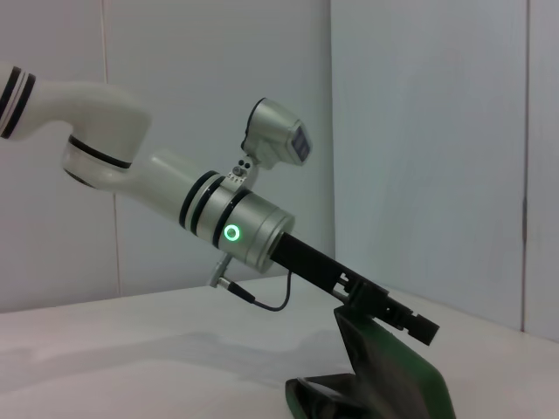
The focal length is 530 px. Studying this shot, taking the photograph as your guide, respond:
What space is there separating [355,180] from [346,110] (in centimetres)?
11.7

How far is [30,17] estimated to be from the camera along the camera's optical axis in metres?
0.68

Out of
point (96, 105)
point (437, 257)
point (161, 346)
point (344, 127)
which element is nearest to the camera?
point (96, 105)

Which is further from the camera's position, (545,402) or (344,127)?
(344,127)

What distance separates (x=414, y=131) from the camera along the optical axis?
0.74 meters

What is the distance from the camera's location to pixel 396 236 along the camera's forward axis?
79.6 cm

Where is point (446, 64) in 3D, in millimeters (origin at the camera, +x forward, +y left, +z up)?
(675, -204, 186)

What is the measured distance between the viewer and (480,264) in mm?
656

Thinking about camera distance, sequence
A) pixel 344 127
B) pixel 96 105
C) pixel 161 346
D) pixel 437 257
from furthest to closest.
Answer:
pixel 344 127 → pixel 437 257 → pixel 161 346 → pixel 96 105

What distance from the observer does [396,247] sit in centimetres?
79.8

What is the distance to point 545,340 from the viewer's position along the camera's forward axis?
1.942 feet

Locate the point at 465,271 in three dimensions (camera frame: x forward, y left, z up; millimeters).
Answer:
(680, -229, -78)

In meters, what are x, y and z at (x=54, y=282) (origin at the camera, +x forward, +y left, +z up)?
(0.731, 0.316, -0.098)

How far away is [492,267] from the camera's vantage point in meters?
0.64

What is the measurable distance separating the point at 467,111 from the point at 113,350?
1.627ft

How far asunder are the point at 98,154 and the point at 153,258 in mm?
409

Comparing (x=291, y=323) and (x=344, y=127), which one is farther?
(x=344, y=127)

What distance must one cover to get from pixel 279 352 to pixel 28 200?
1.287ft

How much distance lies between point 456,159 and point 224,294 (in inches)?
15.09

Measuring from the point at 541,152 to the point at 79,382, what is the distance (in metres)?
0.52

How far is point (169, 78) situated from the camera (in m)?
0.78

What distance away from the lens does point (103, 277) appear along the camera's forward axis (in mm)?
766

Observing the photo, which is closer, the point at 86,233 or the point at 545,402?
the point at 545,402
